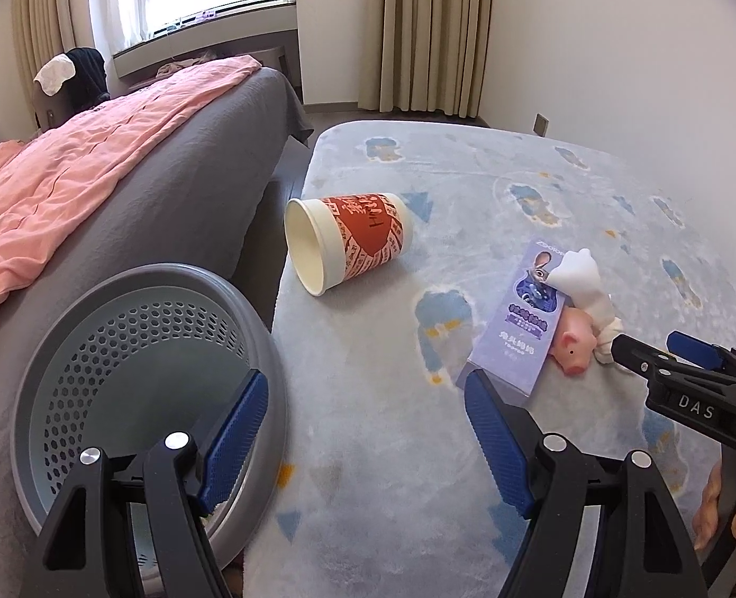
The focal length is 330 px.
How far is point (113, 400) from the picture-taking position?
10.49 inches

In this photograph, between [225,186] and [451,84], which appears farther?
[451,84]

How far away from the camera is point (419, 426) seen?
0.598ft

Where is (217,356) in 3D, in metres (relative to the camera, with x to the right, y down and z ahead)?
(-0.156, 0.060, 0.309)

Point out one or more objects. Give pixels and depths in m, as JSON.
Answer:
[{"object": "grey perforated basket", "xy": [116, 308], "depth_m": 0.247}, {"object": "red paper cup", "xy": [348, 245], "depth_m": 0.212}]

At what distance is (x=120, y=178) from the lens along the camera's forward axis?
34.2 centimetres

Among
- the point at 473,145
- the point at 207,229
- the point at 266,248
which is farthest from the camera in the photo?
the point at 266,248

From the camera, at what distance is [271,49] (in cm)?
150.2

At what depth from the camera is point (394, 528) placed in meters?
0.142

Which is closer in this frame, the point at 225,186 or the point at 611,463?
the point at 611,463

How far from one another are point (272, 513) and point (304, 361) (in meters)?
0.101

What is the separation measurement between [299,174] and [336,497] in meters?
1.296

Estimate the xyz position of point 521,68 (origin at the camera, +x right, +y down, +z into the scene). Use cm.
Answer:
(70.3, -105.2, 108.3)

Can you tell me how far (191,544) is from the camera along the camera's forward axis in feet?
0.135

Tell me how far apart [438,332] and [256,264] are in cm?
84.6

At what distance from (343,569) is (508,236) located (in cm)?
30.7

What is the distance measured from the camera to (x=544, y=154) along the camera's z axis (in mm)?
450

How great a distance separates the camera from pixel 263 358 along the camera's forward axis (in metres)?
0.188
